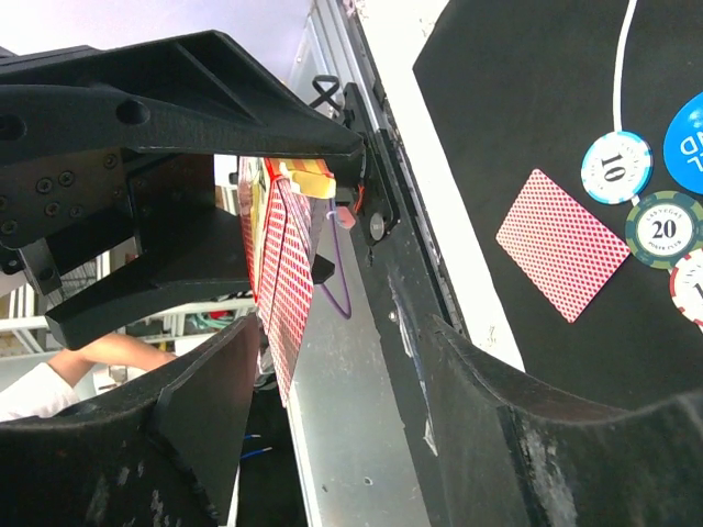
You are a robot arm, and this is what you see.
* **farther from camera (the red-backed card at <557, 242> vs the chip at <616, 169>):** the red-backed card
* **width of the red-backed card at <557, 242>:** 2.4 in
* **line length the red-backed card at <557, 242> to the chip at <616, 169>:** 2.3 in
